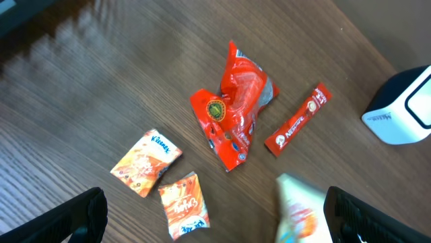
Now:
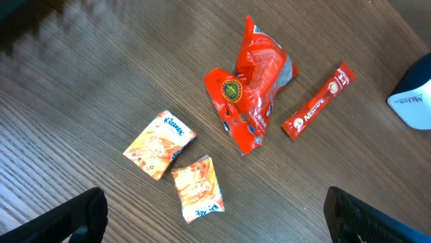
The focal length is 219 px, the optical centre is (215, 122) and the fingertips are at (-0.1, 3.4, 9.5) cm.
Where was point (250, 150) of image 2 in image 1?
[234, 166]
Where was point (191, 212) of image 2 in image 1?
[177, 229]
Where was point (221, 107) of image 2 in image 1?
[207, 126]
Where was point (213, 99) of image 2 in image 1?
[198, 118]
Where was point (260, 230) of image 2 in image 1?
out of view
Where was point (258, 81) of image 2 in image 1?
[240, 101]
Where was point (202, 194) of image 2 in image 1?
[188, 210]
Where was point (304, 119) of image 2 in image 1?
[285, 136]
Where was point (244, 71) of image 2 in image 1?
[227, 92]
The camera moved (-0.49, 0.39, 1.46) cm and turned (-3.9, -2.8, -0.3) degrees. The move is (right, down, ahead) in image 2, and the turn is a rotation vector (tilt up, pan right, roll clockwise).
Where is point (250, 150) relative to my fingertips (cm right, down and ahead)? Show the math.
Same point in image 1: (234, 166)
Lens distortion: small
With the camera's turn undone = (234, 166) rotated by (3.9, 2.8, 0.3) degrees = (244, 151)
Shift in x = 244 - 250 = -6 px, too small to triangulate
Depth by eye: about 28.0 cm
Right of the camera = (x - centre x) * depth / focal length = (250 - 215) * 28.0 / 219 = 4.5 cm
Down from the camera = (y - centre y) * depth / focal length = (150 - 122) * 28.0 / 219 = 3.6 cm
From the fingertips = (right, down, depth) - fingertips = (4.5, 3.6, 28.0) - (-0.1, 3.4, 9.5) = (4.6, 0.2, 18.5) cm
Between the fingers? no
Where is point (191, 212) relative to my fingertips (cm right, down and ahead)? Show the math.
Same point in image 1: (177, 229)
Lens distortion: small
With the camera's turn undone = (177, 229) rotated by (3.9, 2.8, 0.3) degrees = (188, 210)
Shift in x = 188 - 191 = -3 px, too small to triangulate
Depth by eye: about 26.2 cm
Right of the camera = (x - centre x) * depth / focal length = (191 - 215) * 26.2 / 219 = -2.9 cm
Down from the camera = (y - centre y) * depth / focal length = (212 - 122) * 26.2 / 219 = 10.8 cm
From the fingertips = (right, down, depth) - fingertips = (-2.9, 10.8, 26.2) - (-0.1, 3.4, 9.5) = (-2.8, 7.4, 16.7) cm
Between the fingers? no
